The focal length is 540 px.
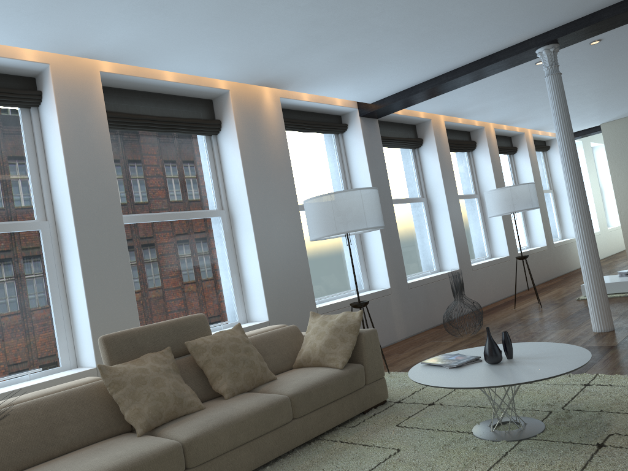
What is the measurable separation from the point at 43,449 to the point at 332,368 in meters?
1.88

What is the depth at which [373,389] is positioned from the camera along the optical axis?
4013 millimetres

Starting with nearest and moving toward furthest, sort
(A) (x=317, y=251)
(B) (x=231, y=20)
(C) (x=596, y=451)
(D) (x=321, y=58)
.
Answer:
(C) (x=596, y=451) → (B) (x=231, y=20) → (D) (x=321, y=58) → (A) (x=317, y=251)

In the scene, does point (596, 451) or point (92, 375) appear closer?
point (596, 451)

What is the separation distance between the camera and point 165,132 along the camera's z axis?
520cm

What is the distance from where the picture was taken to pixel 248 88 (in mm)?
5614

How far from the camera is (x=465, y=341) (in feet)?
20.0

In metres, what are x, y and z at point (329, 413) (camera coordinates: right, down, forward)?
(0.10, 1.19, 3.64)

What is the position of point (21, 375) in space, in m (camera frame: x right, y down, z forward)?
(-2.11, 1.01, 3.92)

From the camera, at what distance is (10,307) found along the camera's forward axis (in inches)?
157

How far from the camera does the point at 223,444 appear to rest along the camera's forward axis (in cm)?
300

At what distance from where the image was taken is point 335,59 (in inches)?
201

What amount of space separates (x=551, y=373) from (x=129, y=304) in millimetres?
3083

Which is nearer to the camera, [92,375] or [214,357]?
[214,357]

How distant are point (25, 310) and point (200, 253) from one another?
166 cm

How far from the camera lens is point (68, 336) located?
4.25 m

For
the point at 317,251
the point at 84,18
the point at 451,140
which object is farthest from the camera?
the point at 451,140

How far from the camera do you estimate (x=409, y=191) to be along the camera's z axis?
8230 millimetres

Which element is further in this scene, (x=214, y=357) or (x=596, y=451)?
(x=214, y=357)

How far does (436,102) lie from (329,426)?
16.7ft

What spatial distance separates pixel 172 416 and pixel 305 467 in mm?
826

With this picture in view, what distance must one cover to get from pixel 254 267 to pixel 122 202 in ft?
4.58

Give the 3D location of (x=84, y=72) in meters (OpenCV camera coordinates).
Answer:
(-1.83, -1.30, 4.34)
